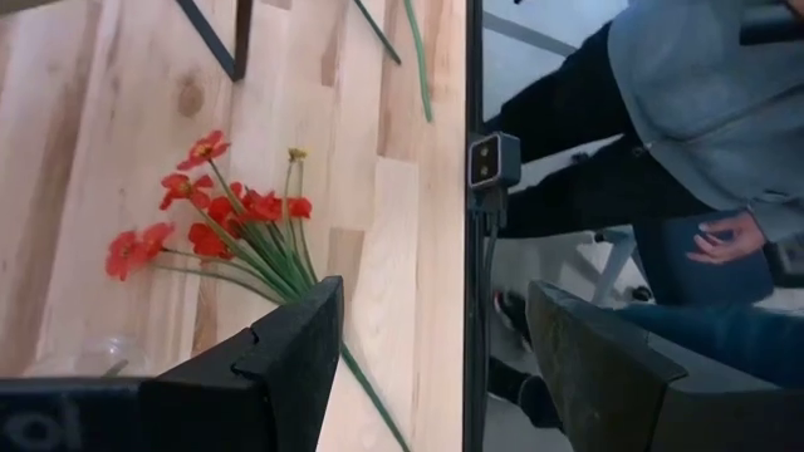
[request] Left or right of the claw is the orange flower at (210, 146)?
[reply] That's left.
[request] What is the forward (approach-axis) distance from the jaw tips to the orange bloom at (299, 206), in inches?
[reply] About 8.2 in, forward only.
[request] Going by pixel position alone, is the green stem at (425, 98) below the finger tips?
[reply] No.
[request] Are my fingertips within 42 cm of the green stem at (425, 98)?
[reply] Yes.
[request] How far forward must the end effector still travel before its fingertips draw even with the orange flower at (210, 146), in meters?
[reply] About 0.169 m.
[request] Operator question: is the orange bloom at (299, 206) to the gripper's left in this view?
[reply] Yes.
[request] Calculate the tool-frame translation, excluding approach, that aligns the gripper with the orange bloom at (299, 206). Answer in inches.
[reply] You'd move 3.7 in to the left and 1.4 in down.
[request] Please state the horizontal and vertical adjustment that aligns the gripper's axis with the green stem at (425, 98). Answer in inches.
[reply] To center the green stem at (425, 98) on the tool axis, the gripper moves 0.4 in to the right and 1.6 in up.
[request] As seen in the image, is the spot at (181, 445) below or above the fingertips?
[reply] In the image, the spot at (181, 445) is below the fingertips.
